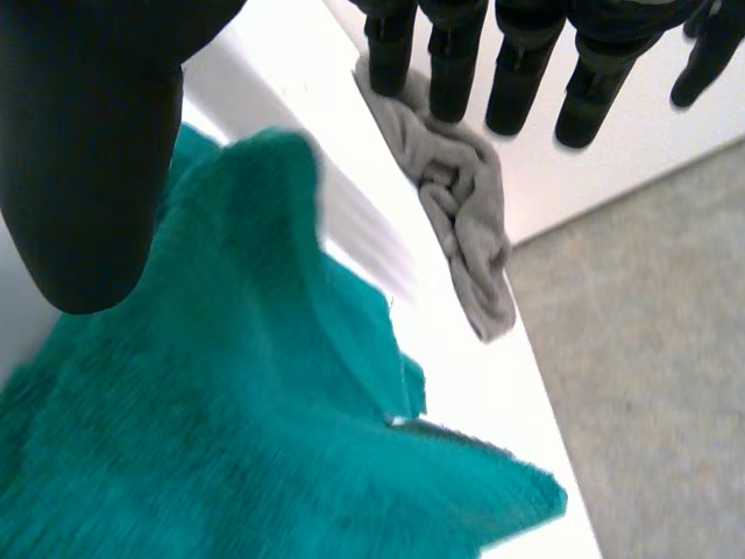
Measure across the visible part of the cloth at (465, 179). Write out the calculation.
Actual size ~ 9.3 cm
Endpoints: (421, 201), (499, 164)
Size in pixels = sqrt((499 - 421)**2 + (201 - 164)**2) = 86 px
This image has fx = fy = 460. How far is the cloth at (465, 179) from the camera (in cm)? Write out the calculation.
Distance from the camera = focal length * actual size / size in pixels = 460 * 9.3 / 86 = 49.7 cm
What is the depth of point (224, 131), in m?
0.242
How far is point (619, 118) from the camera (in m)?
0.705
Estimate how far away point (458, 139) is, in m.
0.525
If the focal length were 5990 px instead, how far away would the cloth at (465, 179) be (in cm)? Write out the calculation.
Distance from the camera = focal length * actual size / size in pixels = 5990 * 9.3 / 86 = 647.8 cm
